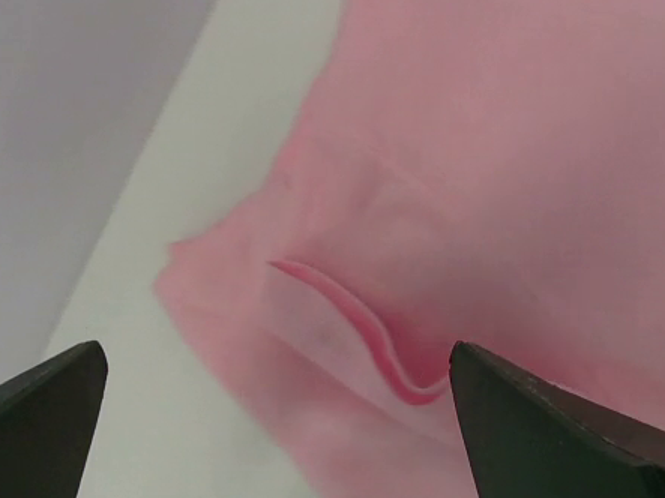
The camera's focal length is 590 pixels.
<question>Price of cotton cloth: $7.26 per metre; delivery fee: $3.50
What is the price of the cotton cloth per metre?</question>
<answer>The cotton cloth costs $7.26 per metre.</answer>
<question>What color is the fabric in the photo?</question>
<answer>The fabric is pink.</answer>
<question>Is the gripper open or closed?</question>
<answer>The gripper is open, with a wide gap between its two dark fingers.</answer>
<question>Say the depth of point <84, 419>. Measure in inches.</question>
<answer>5.1</answer>
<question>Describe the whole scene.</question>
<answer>A piece of soft pink cloth lies on a pale, plain surface, with a fold standing up near the middle. Two dark gripper fingers reach in from the bottom corners, and a grey area fills the upper left.</answer>
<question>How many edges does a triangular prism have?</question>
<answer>A triangular prism has nine edges.</answer>
<question>Tell me how far into the scene point <605, 287> sits, measured from the camera. Measure in inches.</question>
<answer>7.7</answer>
<question>what is distance of the spot at <376, 339> to the camera
Measure in inches.</question>
<answer>9.2</answer>
<question>Quick one: depth of point <150, 50> (inches)?</question>
<answer>11.4</answer>
